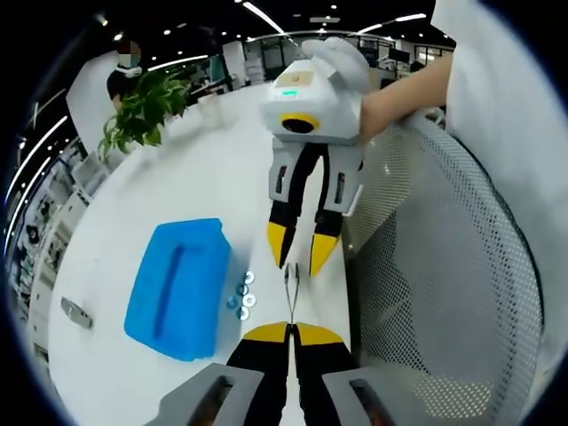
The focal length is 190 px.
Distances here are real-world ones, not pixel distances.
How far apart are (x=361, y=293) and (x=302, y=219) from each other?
0.438 ft

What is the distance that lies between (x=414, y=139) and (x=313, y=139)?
0.465 feet

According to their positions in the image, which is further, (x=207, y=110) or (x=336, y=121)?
(x=207, y=110)

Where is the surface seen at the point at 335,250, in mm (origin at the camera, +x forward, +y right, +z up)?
(233, 52, -23)

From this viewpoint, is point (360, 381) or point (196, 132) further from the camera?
point (196, 132)

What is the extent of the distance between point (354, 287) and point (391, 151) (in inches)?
7.84

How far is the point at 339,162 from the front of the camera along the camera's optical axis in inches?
5.87

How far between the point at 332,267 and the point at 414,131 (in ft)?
0.664

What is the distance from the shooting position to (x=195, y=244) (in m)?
0.252

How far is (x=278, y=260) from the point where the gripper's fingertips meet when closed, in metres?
0.081

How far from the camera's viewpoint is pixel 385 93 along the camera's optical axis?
0.151 m

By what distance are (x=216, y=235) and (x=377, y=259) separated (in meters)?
0.209

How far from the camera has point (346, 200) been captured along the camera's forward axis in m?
0.153

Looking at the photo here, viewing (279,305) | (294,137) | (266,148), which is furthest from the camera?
(266,148)

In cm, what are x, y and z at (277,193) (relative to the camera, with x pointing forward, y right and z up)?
(17.4, -1.6, 3.6)

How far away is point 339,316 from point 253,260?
12.8 cm

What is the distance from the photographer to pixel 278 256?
7.32 inches

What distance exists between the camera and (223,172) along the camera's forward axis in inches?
14.77

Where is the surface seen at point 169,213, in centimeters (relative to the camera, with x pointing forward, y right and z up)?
(32.1, -25.6, 3.9)

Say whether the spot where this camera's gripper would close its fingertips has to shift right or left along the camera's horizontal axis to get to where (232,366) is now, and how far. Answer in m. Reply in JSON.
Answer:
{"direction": "left", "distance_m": 0.027}

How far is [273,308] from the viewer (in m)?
0.199

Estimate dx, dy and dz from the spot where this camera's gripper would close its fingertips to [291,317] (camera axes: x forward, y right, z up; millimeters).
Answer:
(75, -7, -34)

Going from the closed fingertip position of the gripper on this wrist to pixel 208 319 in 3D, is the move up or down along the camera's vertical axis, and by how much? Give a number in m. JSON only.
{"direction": "down", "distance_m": 0.036}

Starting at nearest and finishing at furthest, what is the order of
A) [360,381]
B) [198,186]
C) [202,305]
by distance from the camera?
[360,381] → [202,305] → [198,186]

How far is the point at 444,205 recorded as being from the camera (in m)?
0.146

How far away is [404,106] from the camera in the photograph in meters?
0.155

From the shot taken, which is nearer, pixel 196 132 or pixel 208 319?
pixel 208 319
